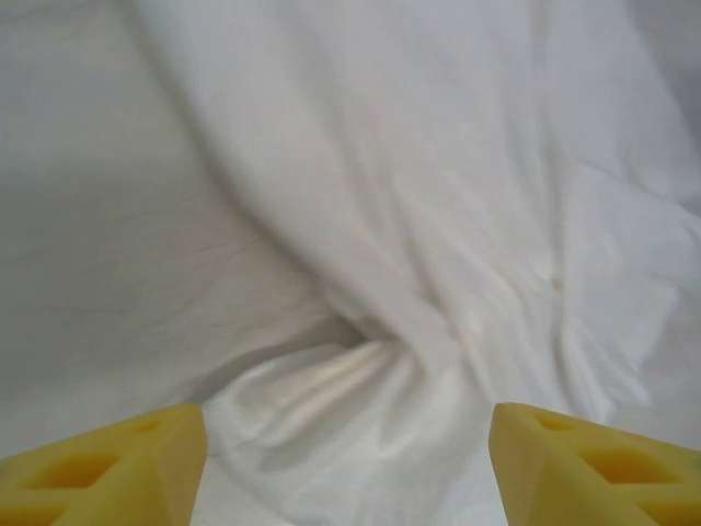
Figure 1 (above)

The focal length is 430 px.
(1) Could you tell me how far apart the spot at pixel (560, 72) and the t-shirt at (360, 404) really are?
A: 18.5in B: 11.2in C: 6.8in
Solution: B
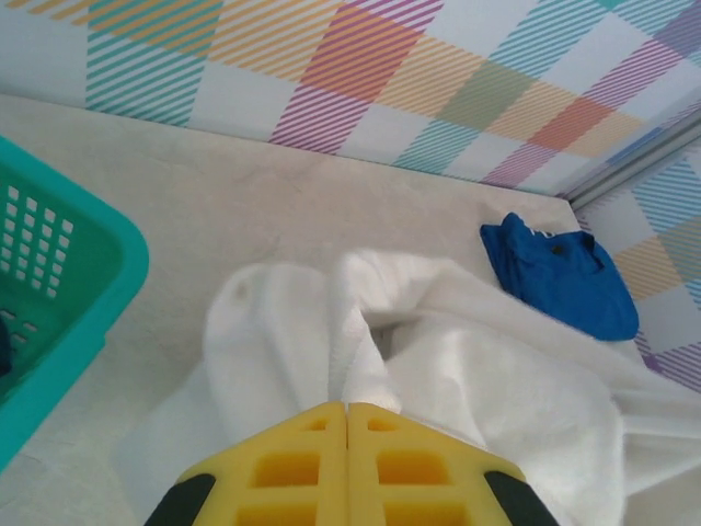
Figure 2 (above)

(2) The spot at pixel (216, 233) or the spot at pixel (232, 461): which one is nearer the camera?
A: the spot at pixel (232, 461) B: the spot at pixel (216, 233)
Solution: A
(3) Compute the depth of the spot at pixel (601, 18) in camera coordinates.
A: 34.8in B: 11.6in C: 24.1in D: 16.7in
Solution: D
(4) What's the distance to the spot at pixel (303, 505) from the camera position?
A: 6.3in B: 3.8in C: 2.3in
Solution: C
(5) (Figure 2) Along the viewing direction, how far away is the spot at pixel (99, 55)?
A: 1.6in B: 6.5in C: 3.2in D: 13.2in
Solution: D
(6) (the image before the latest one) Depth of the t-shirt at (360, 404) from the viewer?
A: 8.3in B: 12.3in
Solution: A
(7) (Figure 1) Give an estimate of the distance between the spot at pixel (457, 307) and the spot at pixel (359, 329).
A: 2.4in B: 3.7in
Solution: A
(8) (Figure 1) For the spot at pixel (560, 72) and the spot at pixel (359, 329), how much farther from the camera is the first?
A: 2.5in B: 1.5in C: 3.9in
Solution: C
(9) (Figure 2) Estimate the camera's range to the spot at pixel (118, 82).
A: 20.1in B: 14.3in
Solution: B
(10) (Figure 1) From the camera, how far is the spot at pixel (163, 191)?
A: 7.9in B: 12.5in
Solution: A
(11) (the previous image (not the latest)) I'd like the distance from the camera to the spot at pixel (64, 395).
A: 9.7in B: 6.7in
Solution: B
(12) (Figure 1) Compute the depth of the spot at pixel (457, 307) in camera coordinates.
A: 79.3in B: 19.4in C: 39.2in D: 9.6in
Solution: D
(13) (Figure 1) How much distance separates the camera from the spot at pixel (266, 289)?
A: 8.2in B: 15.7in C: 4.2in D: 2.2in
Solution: A
